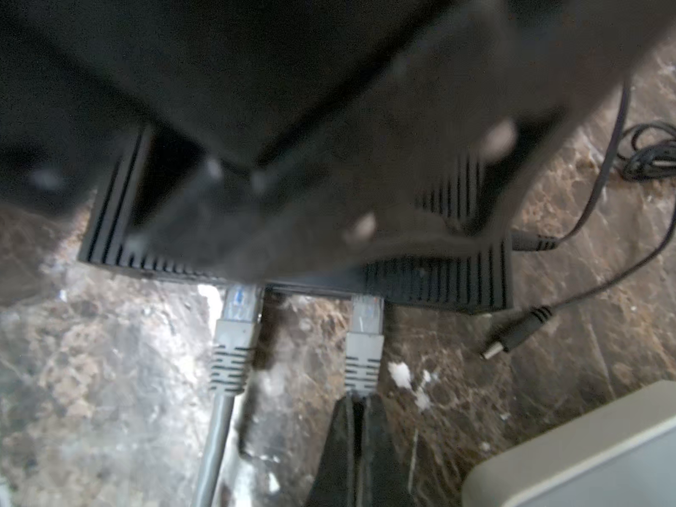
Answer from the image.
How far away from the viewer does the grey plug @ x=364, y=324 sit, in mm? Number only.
95
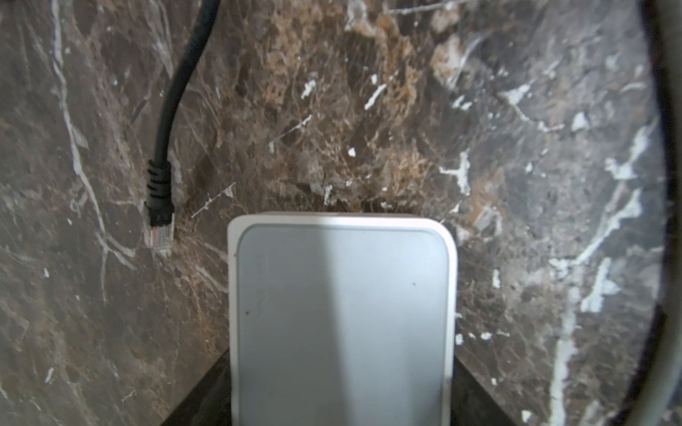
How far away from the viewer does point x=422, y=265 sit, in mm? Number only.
70
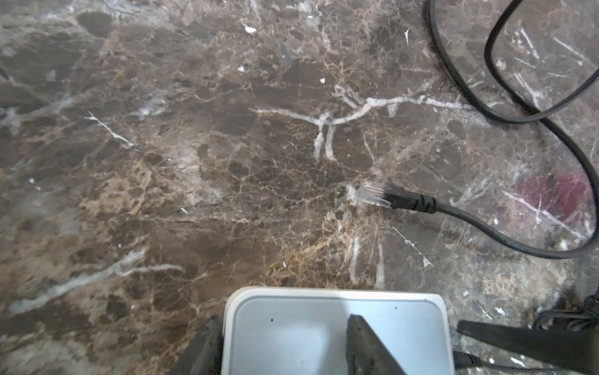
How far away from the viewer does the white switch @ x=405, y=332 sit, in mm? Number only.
105
